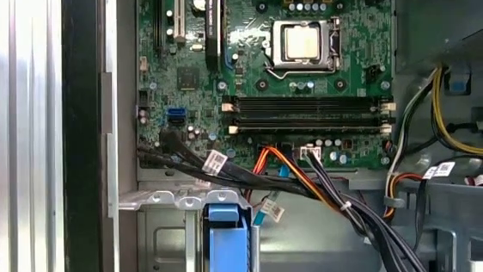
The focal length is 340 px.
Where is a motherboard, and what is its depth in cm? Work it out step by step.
Location: (260, 54)
Endpoints: (138, 65), (391, 65)
Size in the image = 391 − 138 = 253 px
Physical size ≈ 24.2 cm
Distance from the camera = focal length × physical size ÷ size in the image = 340 × 24.2 ÷ 253 = 32.5 cm
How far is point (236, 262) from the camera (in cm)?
18.9
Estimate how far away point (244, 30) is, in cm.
32.4
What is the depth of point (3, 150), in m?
0.35
